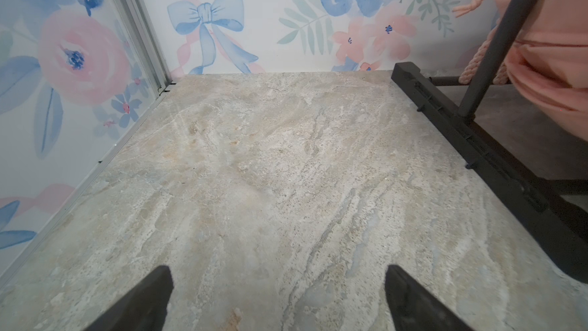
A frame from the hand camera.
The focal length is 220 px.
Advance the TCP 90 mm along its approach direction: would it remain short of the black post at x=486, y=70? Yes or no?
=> Yes
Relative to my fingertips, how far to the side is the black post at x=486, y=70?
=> 0.202 m to the right
